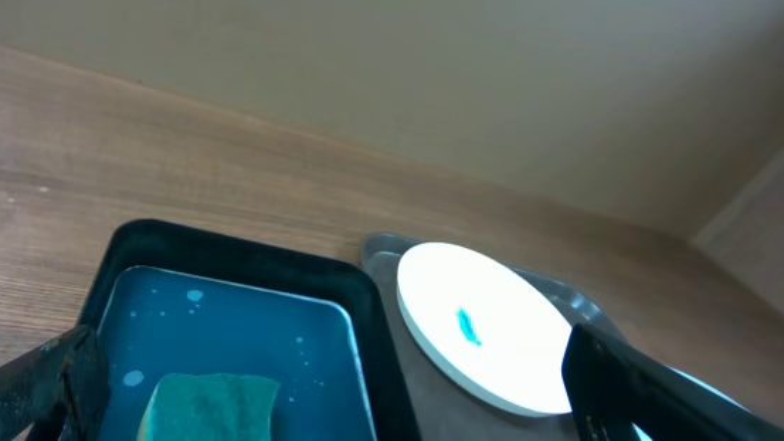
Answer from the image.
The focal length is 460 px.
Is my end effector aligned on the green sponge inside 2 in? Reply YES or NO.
NO.
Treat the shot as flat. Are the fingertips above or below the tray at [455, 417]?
The fingertips appear above the tray at [455, 417] in the shot.
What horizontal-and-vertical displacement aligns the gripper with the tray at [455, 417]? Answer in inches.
To line the gripper up with the tray at [455, 417], it should move 3.3 in right and 8.4 in down.
